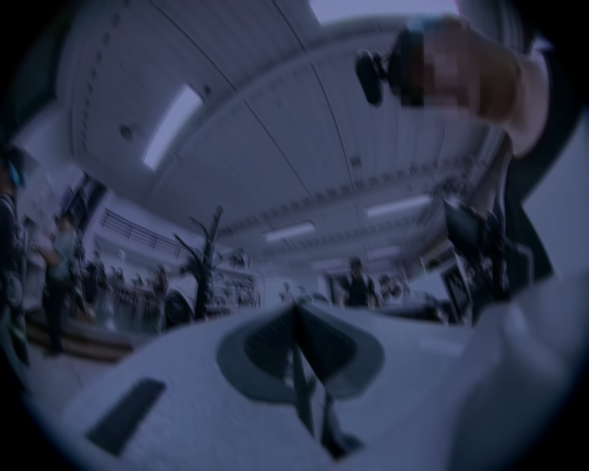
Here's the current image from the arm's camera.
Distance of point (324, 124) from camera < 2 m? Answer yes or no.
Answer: yes
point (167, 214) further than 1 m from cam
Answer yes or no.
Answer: yes
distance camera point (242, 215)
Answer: Point (242, 215) sits about 2.92 m away.
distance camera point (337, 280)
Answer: About 5.18 m.
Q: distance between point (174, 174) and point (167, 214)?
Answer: Around 1.17 m, point to point.
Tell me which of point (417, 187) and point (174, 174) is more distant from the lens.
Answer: My answer is point (417, 187).
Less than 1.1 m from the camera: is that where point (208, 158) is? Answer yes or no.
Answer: no
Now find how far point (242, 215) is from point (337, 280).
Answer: Around 4.24 m.
